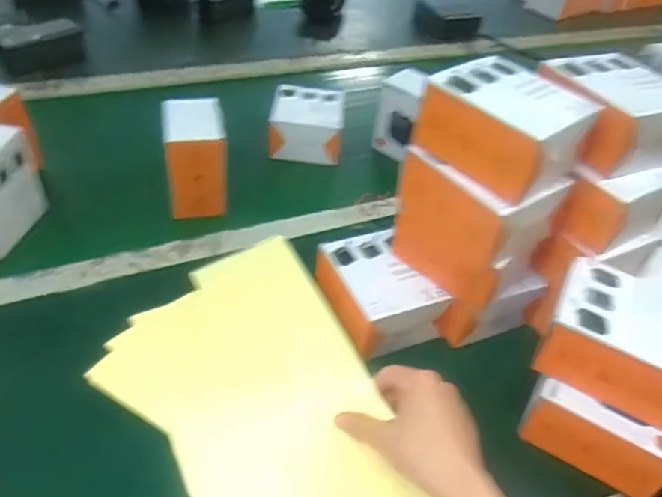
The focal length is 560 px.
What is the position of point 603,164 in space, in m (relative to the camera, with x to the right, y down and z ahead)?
(0.239, -0.074, 0.496)

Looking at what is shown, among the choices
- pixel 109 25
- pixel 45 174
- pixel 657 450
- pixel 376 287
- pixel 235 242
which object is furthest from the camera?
pixel 109 25

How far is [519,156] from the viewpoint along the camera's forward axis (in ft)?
1.419

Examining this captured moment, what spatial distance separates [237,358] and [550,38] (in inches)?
41.53

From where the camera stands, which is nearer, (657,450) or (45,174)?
(657,450)

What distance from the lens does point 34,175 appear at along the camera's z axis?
0.682 m

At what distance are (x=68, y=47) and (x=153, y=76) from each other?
0.467ft

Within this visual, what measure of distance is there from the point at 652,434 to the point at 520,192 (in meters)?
0.226

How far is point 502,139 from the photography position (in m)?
0.438

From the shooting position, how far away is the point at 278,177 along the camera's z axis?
2.707 ft

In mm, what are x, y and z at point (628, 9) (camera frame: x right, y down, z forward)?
(787, -633, 1493)

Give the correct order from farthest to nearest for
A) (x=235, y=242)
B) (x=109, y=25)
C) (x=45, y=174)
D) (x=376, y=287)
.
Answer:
1. (x=109, y=25)
2. (x=45, y=174)
3. (x=235, y=242)
4. (x=376, y=287)

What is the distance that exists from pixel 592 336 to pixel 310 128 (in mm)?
489

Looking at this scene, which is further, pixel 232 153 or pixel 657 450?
pixel 232 153

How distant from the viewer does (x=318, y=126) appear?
0.800m

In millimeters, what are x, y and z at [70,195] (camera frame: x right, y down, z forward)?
(-360, -73, 781)

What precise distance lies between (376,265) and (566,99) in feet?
0.757

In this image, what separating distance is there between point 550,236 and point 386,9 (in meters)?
0.989

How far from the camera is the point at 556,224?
0.524 m

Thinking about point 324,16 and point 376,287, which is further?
point 324,16

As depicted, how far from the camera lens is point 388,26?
1359 mm

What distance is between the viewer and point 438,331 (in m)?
0.583

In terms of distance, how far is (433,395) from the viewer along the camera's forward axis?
0.442 m
